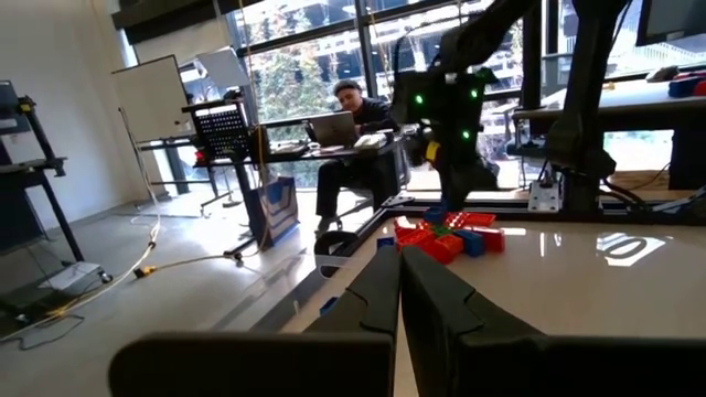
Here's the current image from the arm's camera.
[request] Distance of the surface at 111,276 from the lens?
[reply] about 2.84m
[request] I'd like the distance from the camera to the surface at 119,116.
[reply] about 4.36m
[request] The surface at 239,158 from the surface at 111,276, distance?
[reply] about 1.48m
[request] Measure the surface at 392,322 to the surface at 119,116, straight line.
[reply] about 5.31m
